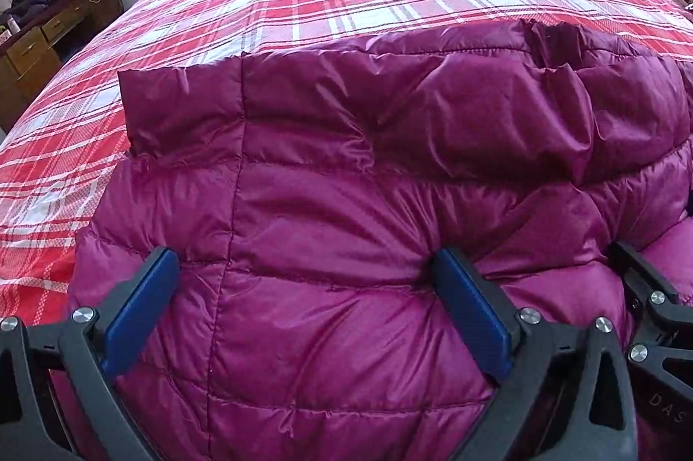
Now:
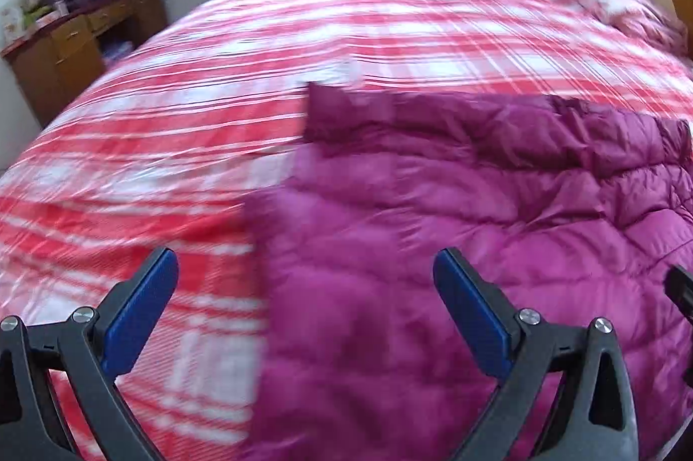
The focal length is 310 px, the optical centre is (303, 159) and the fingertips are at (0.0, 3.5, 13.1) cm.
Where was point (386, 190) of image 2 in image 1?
[214, 231]
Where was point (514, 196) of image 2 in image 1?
[434, 230]
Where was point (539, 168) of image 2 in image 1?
[490, 179]
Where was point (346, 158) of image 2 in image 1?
[171, 178]
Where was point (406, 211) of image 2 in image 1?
[236, 267]
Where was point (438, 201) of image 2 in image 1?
[289, 250]
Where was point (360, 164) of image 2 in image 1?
[186, 187]
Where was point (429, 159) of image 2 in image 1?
[295, 168]
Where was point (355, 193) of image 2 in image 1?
[170, 238]
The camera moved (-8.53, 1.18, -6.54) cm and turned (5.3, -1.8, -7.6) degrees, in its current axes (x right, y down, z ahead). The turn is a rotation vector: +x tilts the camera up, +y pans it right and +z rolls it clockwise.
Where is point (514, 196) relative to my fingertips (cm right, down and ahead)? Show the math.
In image 1: (434, 230)
Lens distortion: too large to triangulate
Estimated depth ≈ 15.8 cm
Right of the camera ≈ 13.0 cm
Down from the camera ≈ 2.3 cm
Offset = (right, down, depth) − fingertips = (13.0, 2.3, 15.8) − (0.0, 3.5, 13.1) = (13.0, -1.2, 2.7) cm
Between the fingers? no
